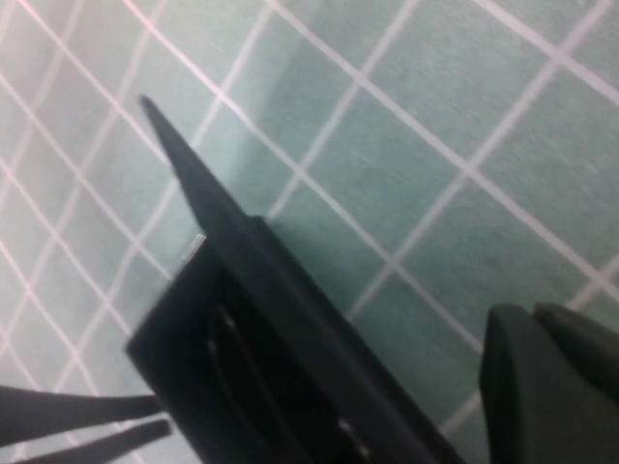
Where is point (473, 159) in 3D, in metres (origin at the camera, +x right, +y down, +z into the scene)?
(0.050, -0.026, 0.177)

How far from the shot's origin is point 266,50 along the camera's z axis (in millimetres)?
217

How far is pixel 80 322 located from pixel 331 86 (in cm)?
17.7

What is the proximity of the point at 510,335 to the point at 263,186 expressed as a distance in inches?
5.42

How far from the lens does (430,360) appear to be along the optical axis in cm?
19.4

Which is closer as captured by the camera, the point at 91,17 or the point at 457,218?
the point at 457,218

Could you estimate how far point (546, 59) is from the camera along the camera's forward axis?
16.4 cm

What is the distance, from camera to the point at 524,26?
0.167 meters

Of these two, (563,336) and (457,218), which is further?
(457,218)

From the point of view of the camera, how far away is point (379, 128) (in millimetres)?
193

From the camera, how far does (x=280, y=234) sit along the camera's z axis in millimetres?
222

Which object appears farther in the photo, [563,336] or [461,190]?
[461,190]

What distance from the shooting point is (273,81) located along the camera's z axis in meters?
0.216

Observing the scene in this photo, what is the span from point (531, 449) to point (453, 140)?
4.84 inches

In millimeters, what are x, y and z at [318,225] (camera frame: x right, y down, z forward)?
(4, -7, 213)

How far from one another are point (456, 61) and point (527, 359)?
11.1 centimetres

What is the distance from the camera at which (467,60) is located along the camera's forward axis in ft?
0.576

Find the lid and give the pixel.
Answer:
[222, 223]
